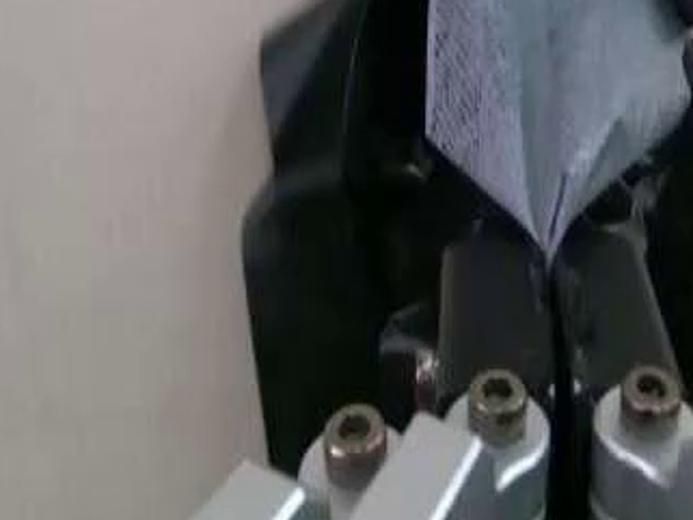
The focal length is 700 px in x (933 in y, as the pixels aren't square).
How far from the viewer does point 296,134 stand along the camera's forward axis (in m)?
0.36

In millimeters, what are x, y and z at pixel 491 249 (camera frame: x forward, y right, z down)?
(114, 24, -1)

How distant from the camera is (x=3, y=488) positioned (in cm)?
40.1

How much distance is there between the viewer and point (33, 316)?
0.38 m

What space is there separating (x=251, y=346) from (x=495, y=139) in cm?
32.0

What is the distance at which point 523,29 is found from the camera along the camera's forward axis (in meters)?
0.12

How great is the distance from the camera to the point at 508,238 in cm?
11.6

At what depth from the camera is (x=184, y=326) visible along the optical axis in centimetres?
40.3

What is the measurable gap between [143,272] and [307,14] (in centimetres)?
13.3

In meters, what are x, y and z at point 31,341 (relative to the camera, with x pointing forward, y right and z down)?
(0.383, -0.155, 0.030)

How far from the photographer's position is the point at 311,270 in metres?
0.37

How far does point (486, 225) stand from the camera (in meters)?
0.12

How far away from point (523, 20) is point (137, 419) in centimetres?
34.2

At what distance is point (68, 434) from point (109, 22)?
16.7 centimetres

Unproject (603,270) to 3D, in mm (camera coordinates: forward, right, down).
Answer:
(110, 42, 2)

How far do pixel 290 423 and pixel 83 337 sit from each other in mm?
111

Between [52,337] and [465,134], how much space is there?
1.052 feet

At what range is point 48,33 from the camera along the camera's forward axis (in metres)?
0.34
